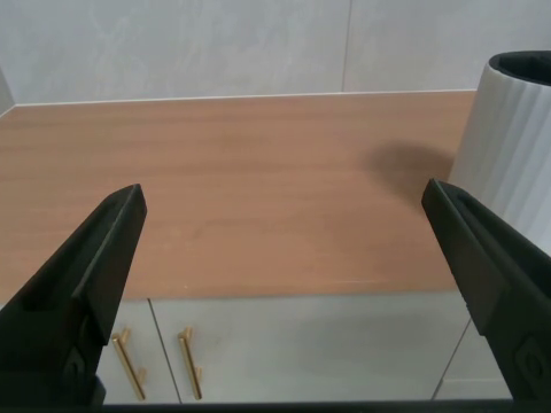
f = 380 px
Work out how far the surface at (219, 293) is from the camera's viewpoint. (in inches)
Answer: 15.5
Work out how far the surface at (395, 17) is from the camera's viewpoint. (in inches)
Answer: 32.0
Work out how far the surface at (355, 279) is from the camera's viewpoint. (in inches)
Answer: 16.1
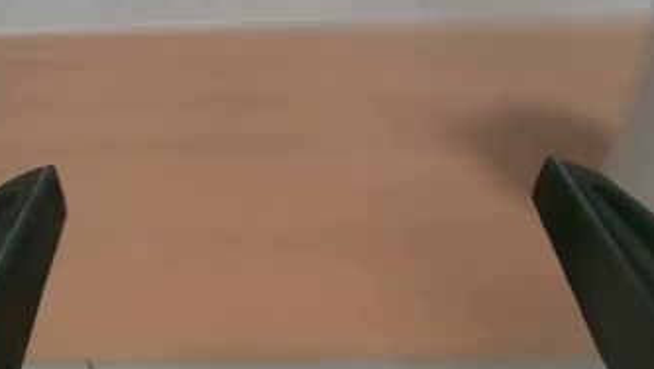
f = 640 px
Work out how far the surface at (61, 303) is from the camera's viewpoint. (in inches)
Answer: 16.6
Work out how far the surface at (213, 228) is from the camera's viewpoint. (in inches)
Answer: 19.6
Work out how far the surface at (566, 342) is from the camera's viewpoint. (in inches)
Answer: 16.3
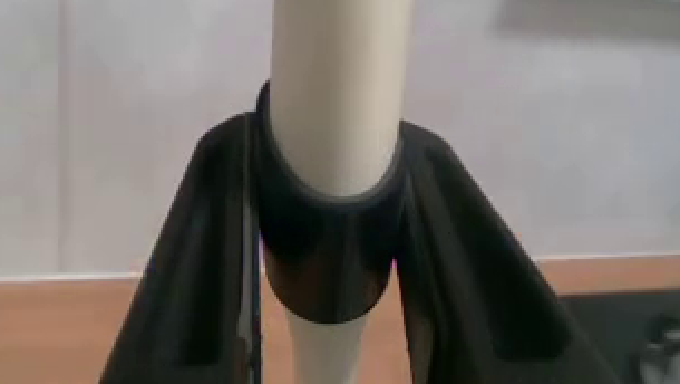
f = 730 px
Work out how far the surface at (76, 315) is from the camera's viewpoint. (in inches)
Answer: 26.7
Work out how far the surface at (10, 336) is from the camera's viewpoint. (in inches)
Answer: 25.0
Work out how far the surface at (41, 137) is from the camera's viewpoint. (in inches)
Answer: 26.1
